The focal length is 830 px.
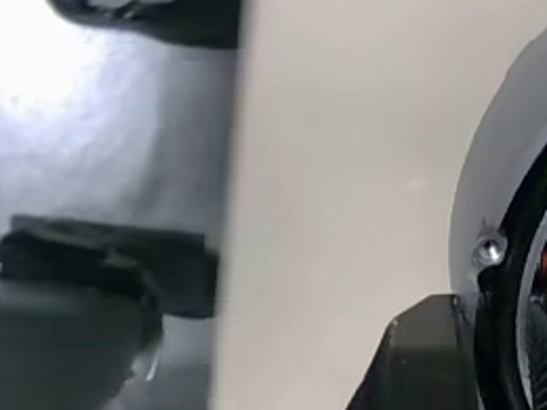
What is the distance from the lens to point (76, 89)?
783 millimetres

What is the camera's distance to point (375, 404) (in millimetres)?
71

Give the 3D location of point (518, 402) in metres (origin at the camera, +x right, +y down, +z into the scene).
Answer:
(0.028, 0.023, 0.093)

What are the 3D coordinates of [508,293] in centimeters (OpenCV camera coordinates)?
(2.6, 1.0, 8.9)

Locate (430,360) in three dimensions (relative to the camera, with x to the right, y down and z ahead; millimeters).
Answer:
(14, 14, 75)

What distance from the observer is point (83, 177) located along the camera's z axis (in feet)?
2.60

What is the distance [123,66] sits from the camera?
30.77 inches

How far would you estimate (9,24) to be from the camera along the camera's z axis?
0.78m

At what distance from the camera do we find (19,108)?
78.7 cm

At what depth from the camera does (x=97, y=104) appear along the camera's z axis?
78.5 cm

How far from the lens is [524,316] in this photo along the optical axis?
88 millimetres

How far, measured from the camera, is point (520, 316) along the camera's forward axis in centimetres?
8.9
